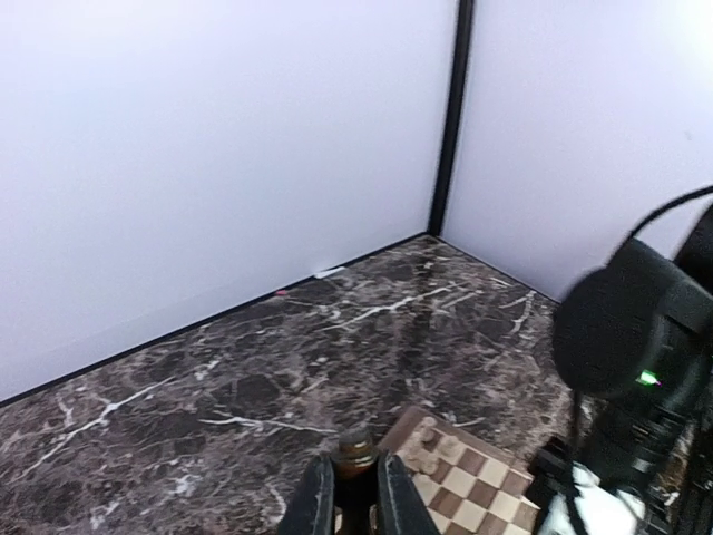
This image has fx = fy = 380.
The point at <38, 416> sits 0.383 m from the camera.
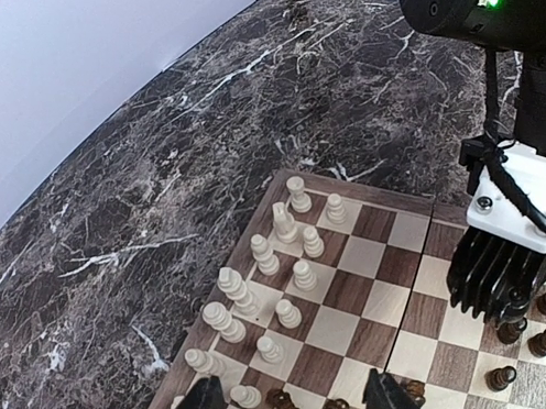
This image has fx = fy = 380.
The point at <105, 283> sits 0.348 m from the camera.
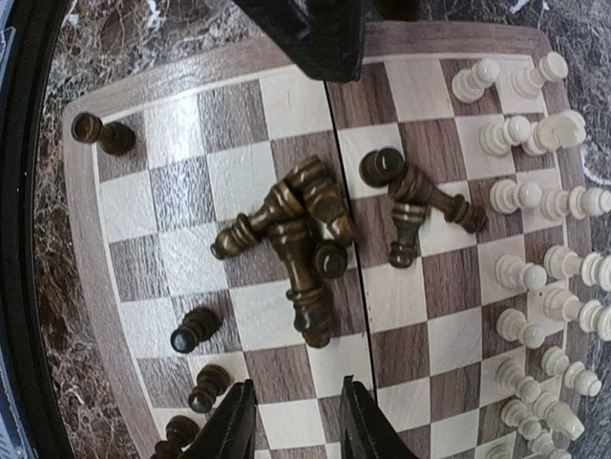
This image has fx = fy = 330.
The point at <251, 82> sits 0.139 m from the camera.
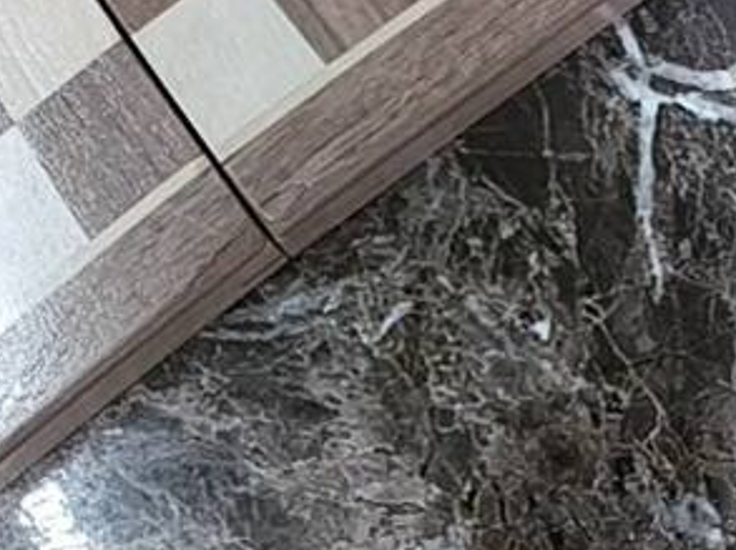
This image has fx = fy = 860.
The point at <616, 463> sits 0.176 m from the camera.
